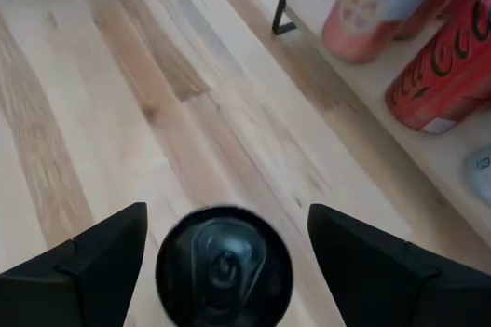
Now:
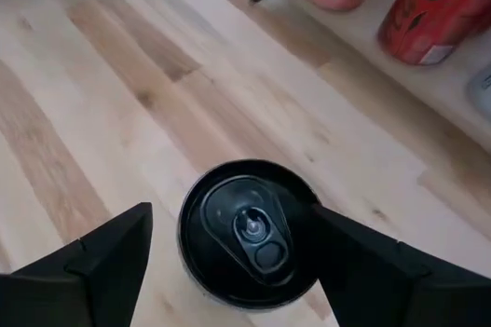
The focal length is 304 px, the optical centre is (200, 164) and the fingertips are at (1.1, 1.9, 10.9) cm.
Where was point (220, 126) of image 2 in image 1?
[217, 154]
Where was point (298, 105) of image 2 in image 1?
[297, 147]
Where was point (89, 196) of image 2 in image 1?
[79, 201]
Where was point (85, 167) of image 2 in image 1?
[80, 171]
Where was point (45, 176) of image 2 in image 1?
[40, 173]
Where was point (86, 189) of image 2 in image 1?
[77, 194]
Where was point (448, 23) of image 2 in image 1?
[452, 101]
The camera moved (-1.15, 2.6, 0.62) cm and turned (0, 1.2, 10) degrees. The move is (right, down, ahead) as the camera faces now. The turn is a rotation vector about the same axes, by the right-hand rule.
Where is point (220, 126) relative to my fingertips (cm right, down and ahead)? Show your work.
Same point in image 1: (217, 154)
Lens distortion: small
Corrected for the turn = (217, 154) rotated by (0, -1.2, -10) degrees = (209, 152)
Parallax in y = 152 - 126 = 26 px
Pixels from centre = 152 - 164 = -12 px
Depth = (focal length * move down - pixels from centre * move ahead) / parallax = (304 * 2.6 - (-12) * 0.62) / 26 = (790.4 - (-7.44)) / 26 = 797.84 / 26 = 30.7 cm
Right of the camera = (x - centre x) * depth / focal length = (220 - 200) * 30.7 / 304 = 2.0 cm
Down from the camera = (y - centre y) * depth / focal length = (126 - 164) * 30.7 / 304 = -3.8 cm
Offset = (right, down, depth) - fingertips = (2.0, -3.8, 30.7) - (1.1, 1.9, 10.9) = (0.9, -5.7, 19.8) cm
Between the fingers? no
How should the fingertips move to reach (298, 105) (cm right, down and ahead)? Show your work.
Same point in image 1: (297, 147)
Lens distortion: small
Corrected for the turn = (297, 147) rotated by (0, -1.2, -10) degrees = (286, 131)
Parallax in y = 131 - 105 = 26 px
Pixels from centre = 131 - 164 = -33 px
Depth = (focal length * move down - pixels from centre * move ahead) / parallax = (304 * 2.6 - (-33) * 0.62) / 26 = (790.4 - (-20.46)) / 26 = 810.86 / 26 = 31.2 cm
Right of the camera = (x - centre x) * depth / focal length = (298 - 200) * 31.2 / 304 = 10.1 cm
Down from the camera = (y - centre y) * depth / focal length = (105 - 164) * 31.2 / 304 = -6.1 cm
Offset = (right, down, depth) - fingertips = (10.1, -6.1, 31.2) - (1.1, 1.9, 10.9) = (9.0, -8.0, 20.3) cm
Between the fingers? no
